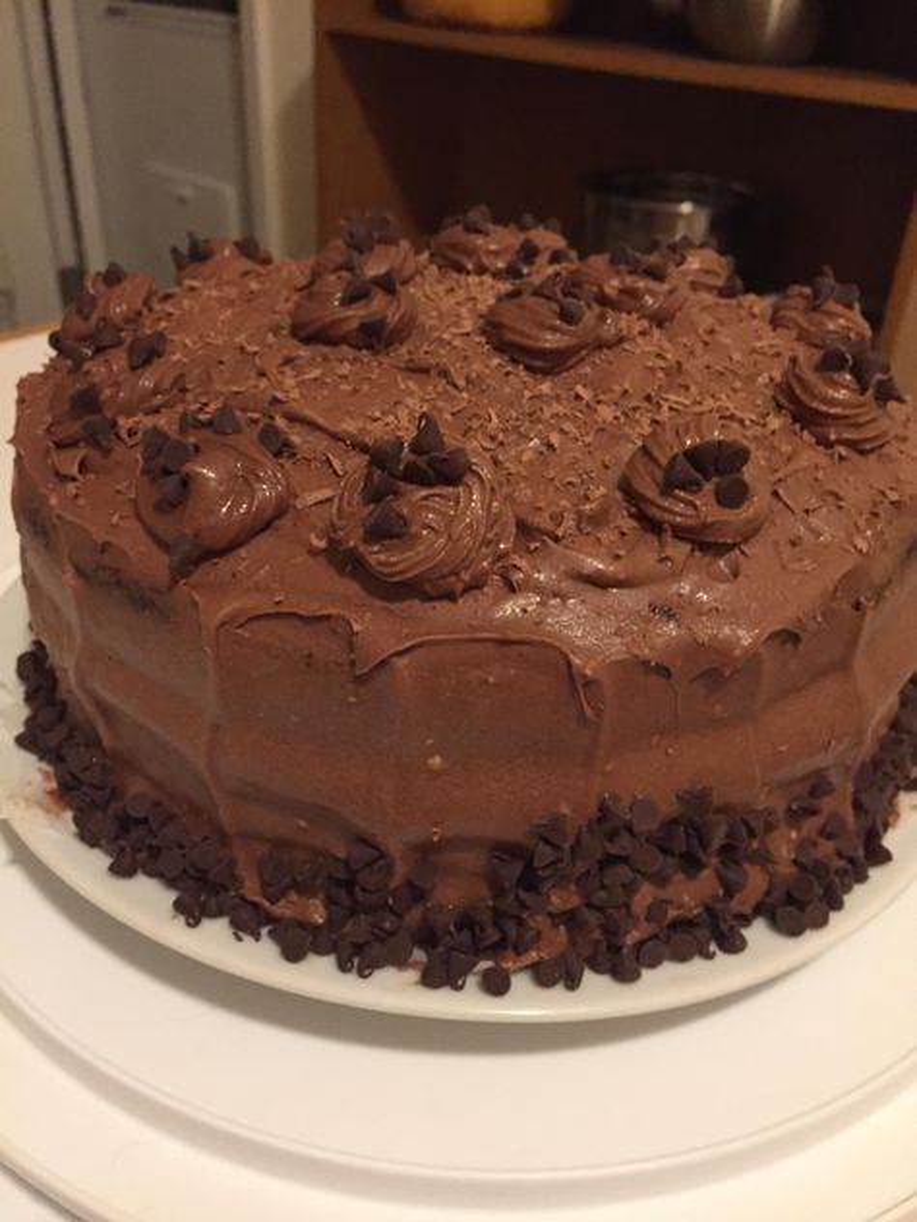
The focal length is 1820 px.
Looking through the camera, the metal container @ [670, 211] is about 189.6 centimetres away.
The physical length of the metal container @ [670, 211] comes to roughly 18.0 centimetres.
